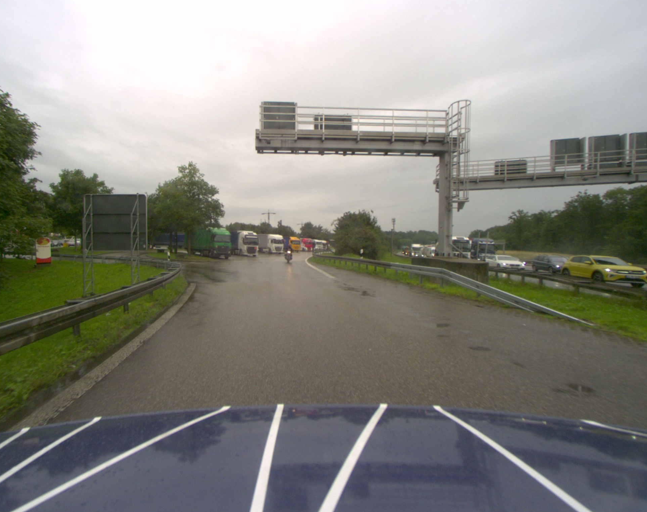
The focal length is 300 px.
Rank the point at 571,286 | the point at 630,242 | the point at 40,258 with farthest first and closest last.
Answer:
the point at 630,242 > the point at 40,258 > the point at 571,286

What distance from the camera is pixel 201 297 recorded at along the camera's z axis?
32.8ft

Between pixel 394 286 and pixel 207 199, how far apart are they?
26.8m

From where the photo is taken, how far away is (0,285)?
553 centimetres

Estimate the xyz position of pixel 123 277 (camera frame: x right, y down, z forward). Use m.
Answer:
(-12.82, 1.39, 17.81)

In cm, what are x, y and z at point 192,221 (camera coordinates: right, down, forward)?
(-1433, -365, 3114)

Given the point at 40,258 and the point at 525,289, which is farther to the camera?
the point at 40,258

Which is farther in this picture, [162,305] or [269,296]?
[269,296]

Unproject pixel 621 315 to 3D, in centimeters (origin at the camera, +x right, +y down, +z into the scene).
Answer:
(690, 140, 834)

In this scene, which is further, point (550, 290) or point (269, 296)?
point (550, 290)

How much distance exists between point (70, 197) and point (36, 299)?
27.9 meters

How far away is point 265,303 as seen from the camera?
356 inches

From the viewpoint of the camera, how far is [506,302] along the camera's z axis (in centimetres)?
861

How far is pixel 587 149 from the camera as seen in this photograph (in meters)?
20.8

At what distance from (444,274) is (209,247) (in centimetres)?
3330

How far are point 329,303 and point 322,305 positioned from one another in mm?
333

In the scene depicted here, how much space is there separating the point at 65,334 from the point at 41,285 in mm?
22512

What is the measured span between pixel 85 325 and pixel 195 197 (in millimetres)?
31787

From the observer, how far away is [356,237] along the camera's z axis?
3188 centimetres

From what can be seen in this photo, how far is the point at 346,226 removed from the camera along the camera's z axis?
34.3 metres

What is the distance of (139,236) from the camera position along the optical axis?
1113 centimetres

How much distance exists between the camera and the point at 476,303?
30.3 ft

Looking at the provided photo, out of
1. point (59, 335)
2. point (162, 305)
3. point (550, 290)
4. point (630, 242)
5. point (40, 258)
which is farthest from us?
point (630, 242)
